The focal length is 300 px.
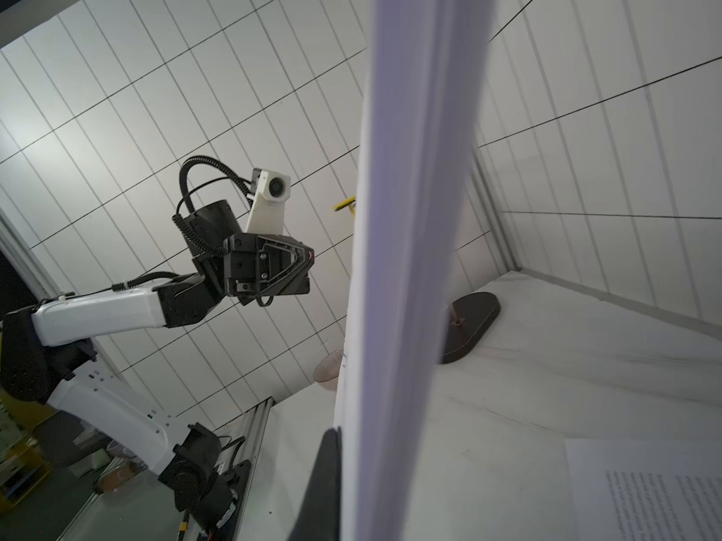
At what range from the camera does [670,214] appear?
417 millimetres

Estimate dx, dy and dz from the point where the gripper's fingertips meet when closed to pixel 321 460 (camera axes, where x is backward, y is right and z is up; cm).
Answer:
(1.8, -0.5, 0.5)

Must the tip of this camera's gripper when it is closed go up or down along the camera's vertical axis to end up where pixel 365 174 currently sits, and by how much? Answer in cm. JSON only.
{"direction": "up", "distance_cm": 6.7}

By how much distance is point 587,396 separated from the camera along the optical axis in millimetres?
403

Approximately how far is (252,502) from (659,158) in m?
0.76

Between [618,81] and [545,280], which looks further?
[545,280]

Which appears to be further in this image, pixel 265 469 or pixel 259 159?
pixel 259 159

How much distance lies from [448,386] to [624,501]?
9.99 inches

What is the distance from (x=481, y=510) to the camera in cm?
34.6

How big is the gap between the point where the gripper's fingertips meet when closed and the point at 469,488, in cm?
36.2

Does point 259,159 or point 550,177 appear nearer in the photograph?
point 550,177

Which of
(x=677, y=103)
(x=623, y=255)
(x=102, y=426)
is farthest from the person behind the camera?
(x=623, y=255)

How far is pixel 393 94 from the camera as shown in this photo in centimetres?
4.8

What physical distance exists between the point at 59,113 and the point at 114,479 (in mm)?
846

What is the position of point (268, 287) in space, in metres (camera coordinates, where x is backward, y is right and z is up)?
(-0.331, -0.104, -0.018)

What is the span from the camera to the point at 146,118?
0.64 meters

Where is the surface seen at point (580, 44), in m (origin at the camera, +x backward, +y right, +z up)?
(-0.412, 0.284, 0.275)

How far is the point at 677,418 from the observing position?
337mm

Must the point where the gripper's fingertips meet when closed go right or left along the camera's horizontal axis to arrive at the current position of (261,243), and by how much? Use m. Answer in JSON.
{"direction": "left", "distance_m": 0.109}

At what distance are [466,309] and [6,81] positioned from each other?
106.6 cm

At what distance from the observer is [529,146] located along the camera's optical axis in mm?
584

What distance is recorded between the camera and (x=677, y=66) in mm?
337

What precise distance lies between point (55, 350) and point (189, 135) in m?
0.47

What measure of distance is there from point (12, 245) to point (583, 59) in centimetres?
109.1

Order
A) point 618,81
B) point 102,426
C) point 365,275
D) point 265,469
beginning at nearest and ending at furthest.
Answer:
1. point 365,275
2. point 618,81
3. point 102,426
4. point 265,469

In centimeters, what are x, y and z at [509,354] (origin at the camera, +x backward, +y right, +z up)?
(-53.0, 25.0, -13.3)

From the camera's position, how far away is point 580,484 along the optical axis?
32.5 cm
